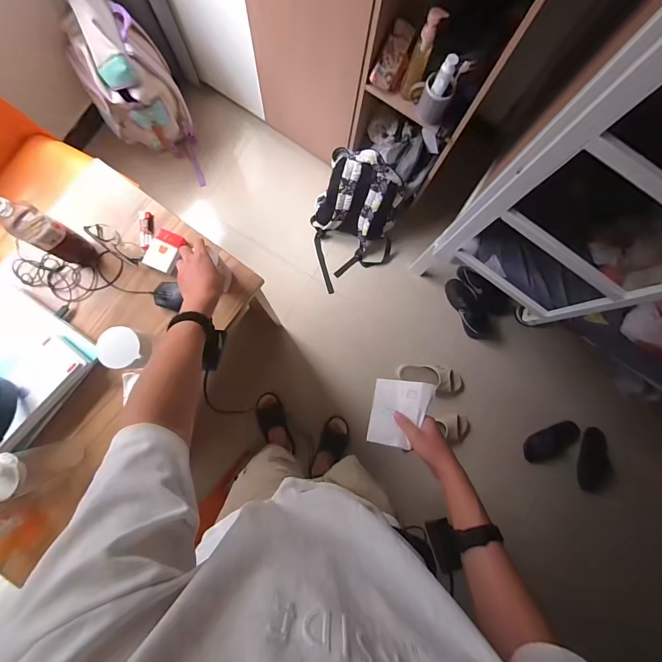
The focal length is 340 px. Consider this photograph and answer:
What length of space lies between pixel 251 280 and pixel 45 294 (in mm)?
447

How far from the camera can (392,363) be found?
5.067 ft

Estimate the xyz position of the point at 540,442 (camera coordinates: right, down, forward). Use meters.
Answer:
(1.052, 0.559, 1.711)

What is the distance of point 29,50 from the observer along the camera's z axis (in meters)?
1.204

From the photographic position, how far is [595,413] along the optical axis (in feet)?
5.548

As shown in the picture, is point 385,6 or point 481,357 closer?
point 385,6

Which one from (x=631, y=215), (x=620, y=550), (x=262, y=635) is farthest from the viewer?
(x=620, y=550)

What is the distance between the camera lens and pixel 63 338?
70.0 centimetres

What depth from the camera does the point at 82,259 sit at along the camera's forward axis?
2.771 ft

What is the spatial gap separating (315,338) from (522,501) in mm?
1401

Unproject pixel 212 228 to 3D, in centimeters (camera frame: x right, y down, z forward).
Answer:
(-75.3, -65.5, 217.6)

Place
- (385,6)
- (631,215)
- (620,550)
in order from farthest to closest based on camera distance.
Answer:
1. (620,550)
2. (631,215)
3. (385,6)

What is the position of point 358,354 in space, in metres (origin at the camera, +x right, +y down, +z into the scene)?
(0.127, 0.108, 1.571)

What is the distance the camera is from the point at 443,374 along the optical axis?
1492 mm

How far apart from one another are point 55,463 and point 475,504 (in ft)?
2.839

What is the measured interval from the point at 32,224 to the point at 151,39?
1.134 metres

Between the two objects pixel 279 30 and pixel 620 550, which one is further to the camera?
pixel 620 550

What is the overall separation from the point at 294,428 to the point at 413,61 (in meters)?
1.316

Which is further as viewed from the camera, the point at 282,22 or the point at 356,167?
the point at 356,167

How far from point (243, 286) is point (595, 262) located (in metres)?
1.230

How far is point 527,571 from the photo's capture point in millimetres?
1598

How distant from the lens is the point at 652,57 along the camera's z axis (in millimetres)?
440

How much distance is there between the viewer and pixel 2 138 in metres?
1.060
